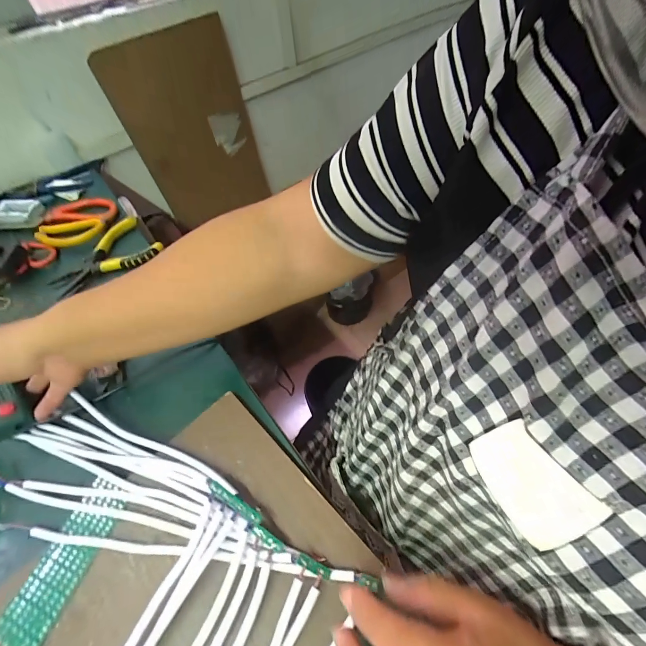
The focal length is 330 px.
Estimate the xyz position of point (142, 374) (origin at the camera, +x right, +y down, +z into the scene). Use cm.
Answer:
(-19.5, 5.5, 35.2)

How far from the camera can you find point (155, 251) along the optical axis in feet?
1.469

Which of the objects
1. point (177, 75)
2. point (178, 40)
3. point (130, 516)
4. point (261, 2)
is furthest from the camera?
point (177, 75)

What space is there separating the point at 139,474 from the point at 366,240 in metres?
0.274

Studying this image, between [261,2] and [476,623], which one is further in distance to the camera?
[261,2]

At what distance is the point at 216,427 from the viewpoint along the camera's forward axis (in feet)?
1.001

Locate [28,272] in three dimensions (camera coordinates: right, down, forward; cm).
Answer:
(-40.0, -6.8, 44.2)

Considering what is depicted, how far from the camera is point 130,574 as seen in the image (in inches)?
9.67

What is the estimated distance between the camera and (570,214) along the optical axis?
141 mm

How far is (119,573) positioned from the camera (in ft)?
0.811

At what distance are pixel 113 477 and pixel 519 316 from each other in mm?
336

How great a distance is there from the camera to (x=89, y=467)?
0.289 meters

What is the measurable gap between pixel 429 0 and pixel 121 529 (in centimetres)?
104.1

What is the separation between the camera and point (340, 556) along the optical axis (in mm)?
240

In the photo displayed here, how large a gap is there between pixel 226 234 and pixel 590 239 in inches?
8.76

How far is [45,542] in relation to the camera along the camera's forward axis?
0.261m

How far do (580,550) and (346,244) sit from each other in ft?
0.695

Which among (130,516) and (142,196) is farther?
(142,196)

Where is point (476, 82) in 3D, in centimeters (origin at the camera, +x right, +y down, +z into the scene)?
(7.5, -11.8, 15.9)

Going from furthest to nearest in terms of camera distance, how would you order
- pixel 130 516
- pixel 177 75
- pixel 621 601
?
pixel 177 75, pixel 130 516, pixel 621 601

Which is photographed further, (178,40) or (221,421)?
(178,40)

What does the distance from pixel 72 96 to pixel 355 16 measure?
493mm

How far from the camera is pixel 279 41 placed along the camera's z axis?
0.561m
